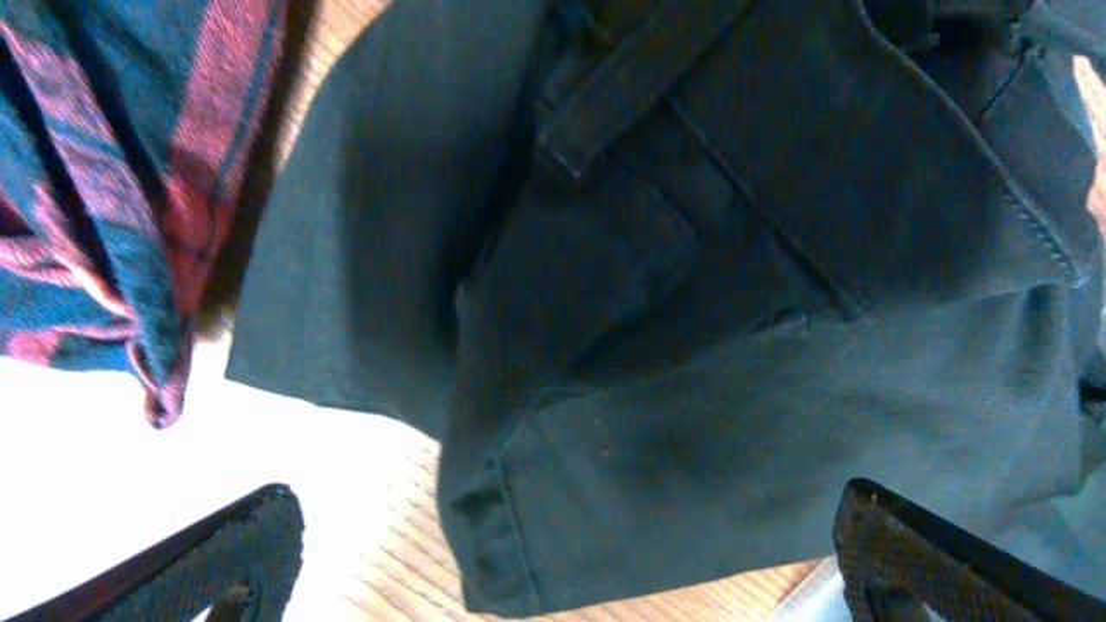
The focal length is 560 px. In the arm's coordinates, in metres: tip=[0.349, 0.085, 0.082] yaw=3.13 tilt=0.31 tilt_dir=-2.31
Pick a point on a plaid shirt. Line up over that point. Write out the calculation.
Plaid shirt: pixel (135, 78)
Where the gripper would land: (518, 421)
Offset right in the picture ≈ -0.078 m
Offset up in the picture ≈ 0.075 m
Picture right, in the arm's axes = (cos(yaw), sin(yaw)) = (cos(3.13), sin(3.13)) = (-1.000, 0.012)
Picture up, in the arm's axes = (-sin(yaw), cos(yaw)) = (-0.012, -1.000)
Move = offset right * picture right + offset up * picture up = -0.078 * (-1.000, 0.012) + 0.075 * (-0.012, -1.000) = (0.077, -0.076) m
Target = tip + move = (0.349, 0.085) + (0.077, -0.076) = (0.426, 0.009) m
Length of the move = sqrt(0.077^2 + (-0.076)^2) = 0.108 m
Already lined up (within 0.02 m)? 0.108 >= 0.02, so no
